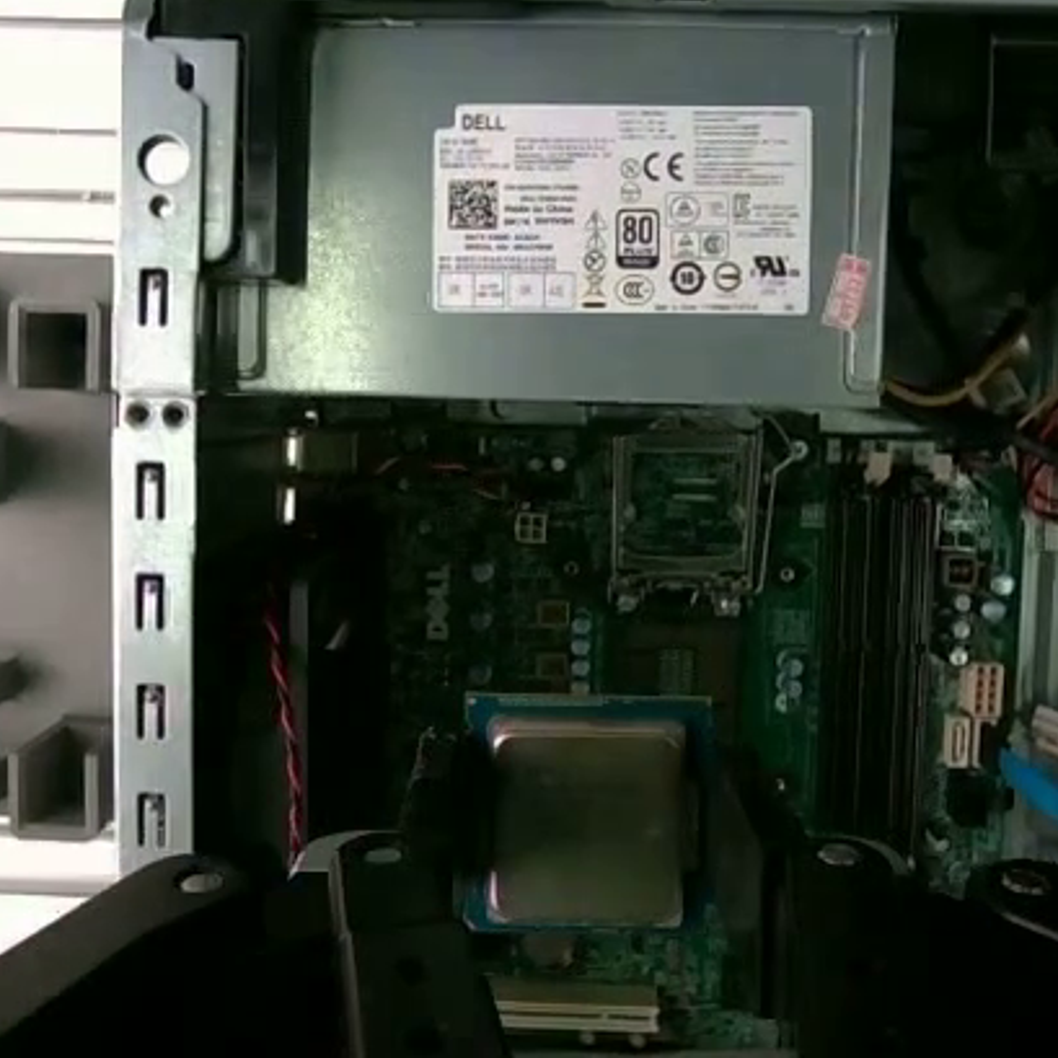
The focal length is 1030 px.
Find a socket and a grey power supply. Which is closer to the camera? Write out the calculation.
Socket: pixel (686, 510), depth ~ 35.4 cm
Grey power supply: pixel (596, 205), depth ~ 21.1 cm
Compare the depths: 21.1 < 35.4
Closer: grey power supply
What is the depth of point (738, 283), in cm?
21.1
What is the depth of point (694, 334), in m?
0.212
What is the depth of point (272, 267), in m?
0.203
